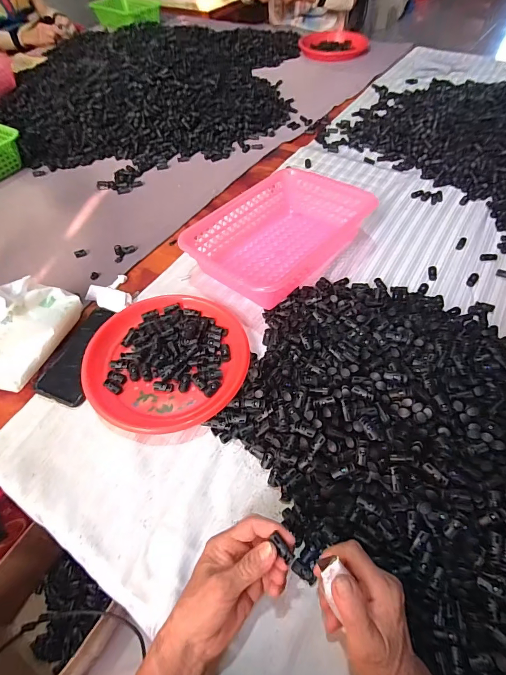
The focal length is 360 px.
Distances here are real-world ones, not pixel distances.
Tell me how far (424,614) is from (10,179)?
107.8cm

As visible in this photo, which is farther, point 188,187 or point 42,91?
point 42,91

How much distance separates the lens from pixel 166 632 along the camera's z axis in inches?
11.74

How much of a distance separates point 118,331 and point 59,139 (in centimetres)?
65.6

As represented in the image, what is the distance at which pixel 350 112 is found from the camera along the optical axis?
38.55 inches

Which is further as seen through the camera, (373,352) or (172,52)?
(172,52)

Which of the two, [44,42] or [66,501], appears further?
[44,42]

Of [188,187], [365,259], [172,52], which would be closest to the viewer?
[365,259]

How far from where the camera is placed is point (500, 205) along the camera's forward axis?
2.297ft

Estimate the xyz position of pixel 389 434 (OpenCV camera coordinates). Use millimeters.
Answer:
(151, 108, 398)

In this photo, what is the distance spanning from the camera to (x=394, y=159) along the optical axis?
83.5 cm

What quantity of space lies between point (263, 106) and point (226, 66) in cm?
17.2

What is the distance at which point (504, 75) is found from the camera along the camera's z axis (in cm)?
108.3

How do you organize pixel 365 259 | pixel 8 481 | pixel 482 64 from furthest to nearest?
1. pixel 482 64
2. pixel 365 259
3. pixel 8 481

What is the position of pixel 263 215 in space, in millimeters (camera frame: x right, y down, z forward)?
(21, -236, 697)

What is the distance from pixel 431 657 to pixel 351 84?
131.6cm

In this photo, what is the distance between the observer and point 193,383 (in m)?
0.499

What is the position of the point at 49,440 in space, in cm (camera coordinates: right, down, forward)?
(-26.6, 13.4, 46.9)

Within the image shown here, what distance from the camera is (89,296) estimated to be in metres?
0.589

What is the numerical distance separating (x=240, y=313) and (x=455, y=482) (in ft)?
1.198

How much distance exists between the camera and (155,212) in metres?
0.743

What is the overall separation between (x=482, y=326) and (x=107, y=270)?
627 millimetres

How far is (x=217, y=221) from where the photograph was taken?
0.631 meters
